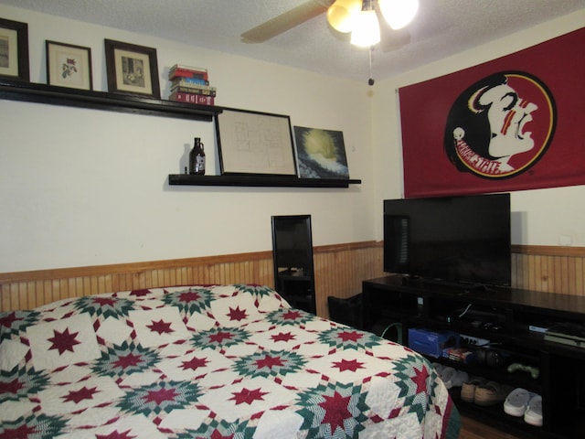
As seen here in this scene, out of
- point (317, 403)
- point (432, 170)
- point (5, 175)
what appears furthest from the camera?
point (432, 170)

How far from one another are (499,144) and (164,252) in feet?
8.05

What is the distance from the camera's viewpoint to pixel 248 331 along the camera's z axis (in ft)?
7.30

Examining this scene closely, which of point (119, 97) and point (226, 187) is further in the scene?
point (226, 187)

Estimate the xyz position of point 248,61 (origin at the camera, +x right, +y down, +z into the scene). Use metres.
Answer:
(-0.34, -1.20, 3.08)

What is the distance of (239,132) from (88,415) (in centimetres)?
209

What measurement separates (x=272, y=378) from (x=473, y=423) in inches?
64.6

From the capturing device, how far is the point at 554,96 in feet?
8.63

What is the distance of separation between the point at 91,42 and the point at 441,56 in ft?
8.28

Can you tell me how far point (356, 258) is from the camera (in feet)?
12.2

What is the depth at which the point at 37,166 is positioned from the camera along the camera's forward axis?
2.25 metres

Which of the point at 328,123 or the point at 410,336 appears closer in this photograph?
the point at 410,336

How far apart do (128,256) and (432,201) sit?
214 centimetres

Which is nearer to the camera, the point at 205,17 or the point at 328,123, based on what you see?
the point at 205,17

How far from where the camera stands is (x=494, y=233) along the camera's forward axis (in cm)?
264

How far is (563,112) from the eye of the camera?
2.59 metres

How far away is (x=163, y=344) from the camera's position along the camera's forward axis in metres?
2.06

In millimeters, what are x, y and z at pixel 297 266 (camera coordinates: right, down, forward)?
(39, 365, 3145)

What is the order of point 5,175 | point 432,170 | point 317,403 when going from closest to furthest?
1. point 317,403
2. point 5,175
3. point 432,170

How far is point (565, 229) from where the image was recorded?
262 cm

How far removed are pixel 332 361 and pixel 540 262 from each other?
72.6 inches

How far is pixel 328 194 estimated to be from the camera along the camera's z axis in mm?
3531

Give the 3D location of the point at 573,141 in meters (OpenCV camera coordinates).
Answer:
(1.78, -0.49, 2.56)
